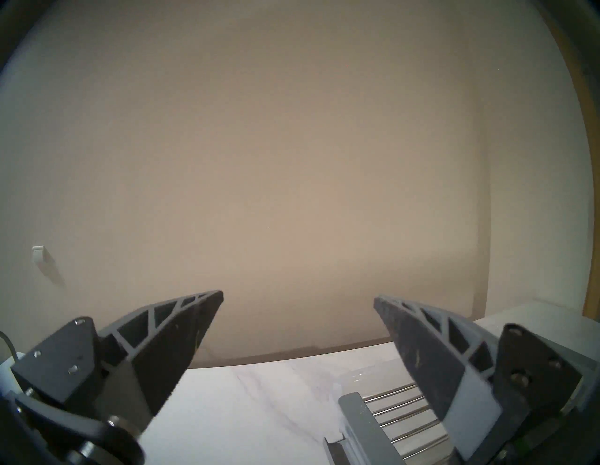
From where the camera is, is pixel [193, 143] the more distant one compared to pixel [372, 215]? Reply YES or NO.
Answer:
NO.
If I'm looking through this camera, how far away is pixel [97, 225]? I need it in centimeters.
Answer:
Roughly 80.7 cm.
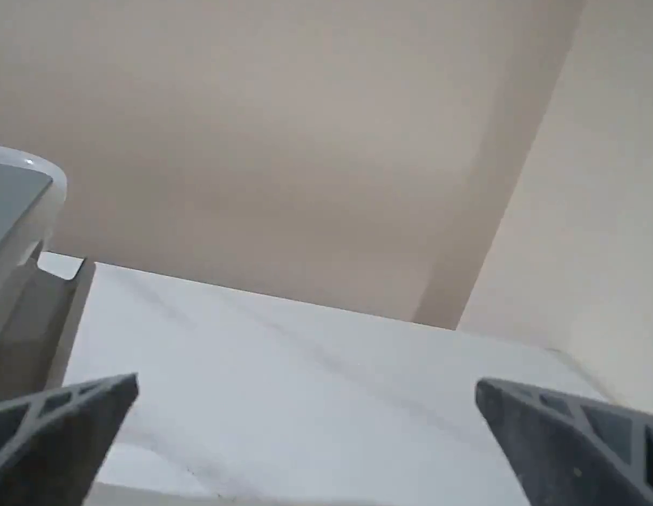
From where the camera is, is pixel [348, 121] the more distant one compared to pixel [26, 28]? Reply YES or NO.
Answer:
YES.
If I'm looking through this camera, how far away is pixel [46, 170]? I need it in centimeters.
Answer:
Roughly 29.0 cm.
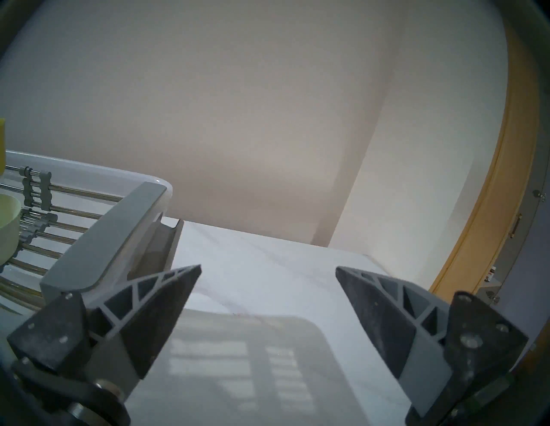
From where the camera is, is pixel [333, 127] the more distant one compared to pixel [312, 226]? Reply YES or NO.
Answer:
NO.
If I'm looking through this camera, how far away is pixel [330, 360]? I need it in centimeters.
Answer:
Roughly 35.9 cm.
